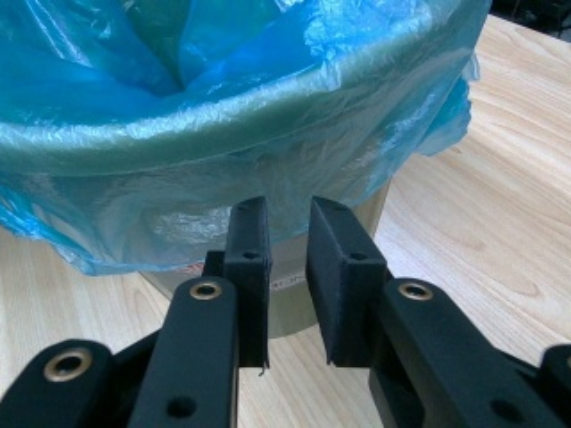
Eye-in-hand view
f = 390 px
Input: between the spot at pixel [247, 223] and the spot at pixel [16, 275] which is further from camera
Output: spot at pixel [16, 275]
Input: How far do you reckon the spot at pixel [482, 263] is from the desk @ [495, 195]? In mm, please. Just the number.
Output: 63
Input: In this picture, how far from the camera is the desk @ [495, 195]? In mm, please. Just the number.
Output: 307
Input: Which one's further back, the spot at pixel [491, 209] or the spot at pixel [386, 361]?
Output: spot at pixel [491, 209]
